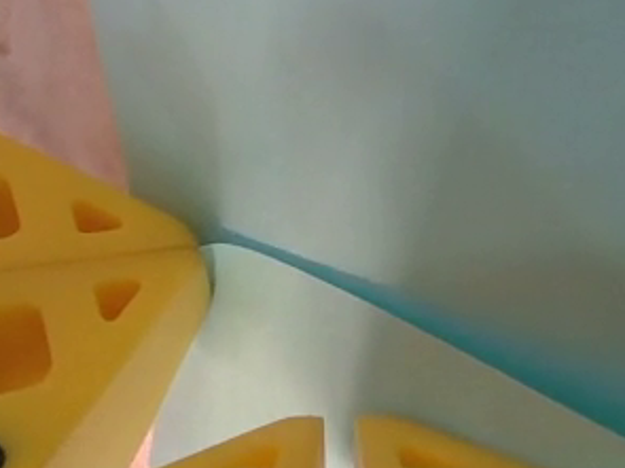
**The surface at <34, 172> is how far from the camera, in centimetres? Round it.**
10 cm from the camera.

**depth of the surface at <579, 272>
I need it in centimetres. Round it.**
About 7 cm.

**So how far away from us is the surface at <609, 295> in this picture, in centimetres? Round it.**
The camera is 7 cm from the surface at <609, 295>.

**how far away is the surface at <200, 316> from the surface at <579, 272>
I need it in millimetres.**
The distance is about 56 mm.

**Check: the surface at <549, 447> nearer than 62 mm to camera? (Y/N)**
N.

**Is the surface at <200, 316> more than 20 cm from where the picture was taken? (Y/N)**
N.

